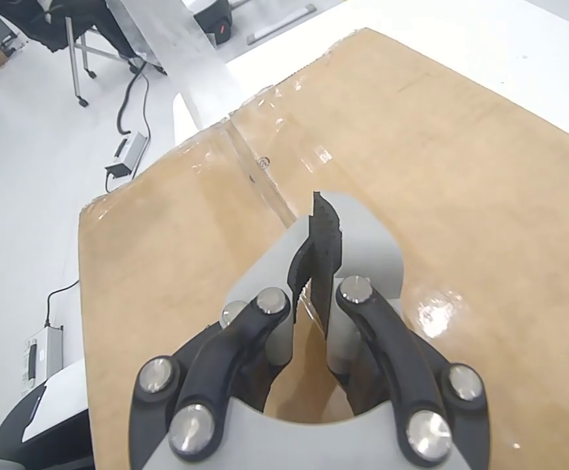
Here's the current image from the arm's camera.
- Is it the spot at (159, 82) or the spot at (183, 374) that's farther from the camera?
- the spot at (159, 82)
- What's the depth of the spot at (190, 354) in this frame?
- Depth: 81 mm.
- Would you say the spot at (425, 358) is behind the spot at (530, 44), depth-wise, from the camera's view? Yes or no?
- no
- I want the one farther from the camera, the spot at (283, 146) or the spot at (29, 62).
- The spot at (29, 62) is more distant.
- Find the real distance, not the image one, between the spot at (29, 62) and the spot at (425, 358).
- It's about 4598 mm.
